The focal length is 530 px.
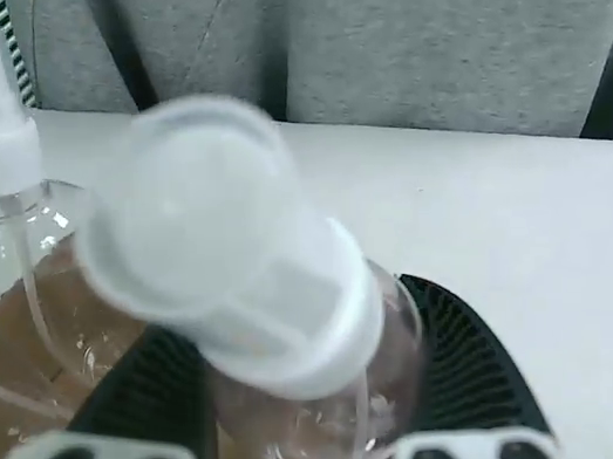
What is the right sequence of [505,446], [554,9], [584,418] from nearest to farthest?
[505,446] < [584,418] < [554,9]

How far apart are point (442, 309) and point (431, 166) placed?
0.814 feet

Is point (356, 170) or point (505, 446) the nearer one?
point (505, 446)

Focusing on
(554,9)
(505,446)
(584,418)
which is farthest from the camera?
(554,9)

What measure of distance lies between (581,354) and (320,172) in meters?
0.186

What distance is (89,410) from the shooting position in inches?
3.44

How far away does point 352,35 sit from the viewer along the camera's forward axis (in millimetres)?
333

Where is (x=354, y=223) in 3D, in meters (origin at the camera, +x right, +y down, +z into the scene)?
(0.029, -0.004, 0.316)

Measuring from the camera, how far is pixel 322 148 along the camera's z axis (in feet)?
1.197

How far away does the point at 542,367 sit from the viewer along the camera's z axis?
23.9cm

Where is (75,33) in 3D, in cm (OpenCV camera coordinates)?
(-16.6, -14.2, 38.7)

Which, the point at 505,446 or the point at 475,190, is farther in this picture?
the point at 475,190

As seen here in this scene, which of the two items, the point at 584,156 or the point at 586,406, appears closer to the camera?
the point at 586,406

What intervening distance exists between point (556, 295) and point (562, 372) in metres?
0.045

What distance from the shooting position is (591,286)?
10.67 inches

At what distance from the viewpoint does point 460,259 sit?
0.288 metres

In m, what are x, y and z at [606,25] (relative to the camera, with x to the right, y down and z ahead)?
(0.184, -0.125, 0.314)

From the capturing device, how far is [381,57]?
1.117ft

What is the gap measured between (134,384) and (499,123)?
33.3cm

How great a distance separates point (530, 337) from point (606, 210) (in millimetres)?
112

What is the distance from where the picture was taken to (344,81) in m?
0.357

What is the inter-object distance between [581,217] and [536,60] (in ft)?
0.348

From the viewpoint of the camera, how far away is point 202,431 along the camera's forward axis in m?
0.089
